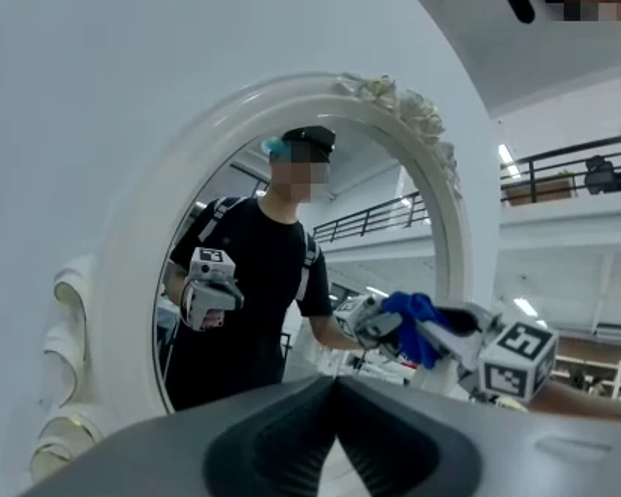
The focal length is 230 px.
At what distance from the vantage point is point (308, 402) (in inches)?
3.18

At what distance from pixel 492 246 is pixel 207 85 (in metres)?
0.733

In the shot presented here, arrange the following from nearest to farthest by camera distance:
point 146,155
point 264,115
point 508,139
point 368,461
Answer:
point 368,461 < point 146,155 < point 264,115 < point 508,139

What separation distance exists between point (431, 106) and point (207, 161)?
363 mm

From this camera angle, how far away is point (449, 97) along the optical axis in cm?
48.2

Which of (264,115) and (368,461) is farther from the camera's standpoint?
(264,115)

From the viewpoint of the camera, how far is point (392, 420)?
6.4 cm

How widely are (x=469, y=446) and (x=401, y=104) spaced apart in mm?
399

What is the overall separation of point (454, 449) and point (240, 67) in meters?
0.336

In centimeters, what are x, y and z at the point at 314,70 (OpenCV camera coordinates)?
(0.1, -23.3, 25.6)

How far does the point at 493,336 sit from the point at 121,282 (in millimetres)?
403

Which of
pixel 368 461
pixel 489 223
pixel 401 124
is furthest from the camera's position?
pixel 489 223

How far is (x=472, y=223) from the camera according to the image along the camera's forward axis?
0.459 metres

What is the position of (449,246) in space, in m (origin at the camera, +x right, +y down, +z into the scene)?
(0.269, -0.007, 0.394)

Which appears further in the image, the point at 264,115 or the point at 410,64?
the point at 410,64

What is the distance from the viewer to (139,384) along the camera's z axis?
160 mm

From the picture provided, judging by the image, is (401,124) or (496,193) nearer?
(401,124)

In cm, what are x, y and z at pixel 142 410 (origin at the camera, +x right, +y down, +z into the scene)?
(-15.8, 14.5, 15.6)

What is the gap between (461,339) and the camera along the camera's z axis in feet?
0.839

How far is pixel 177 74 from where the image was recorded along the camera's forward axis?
19.1 cm

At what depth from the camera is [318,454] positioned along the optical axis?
8.5 cm

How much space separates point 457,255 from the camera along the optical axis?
1.260 ft

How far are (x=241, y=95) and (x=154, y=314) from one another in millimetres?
235
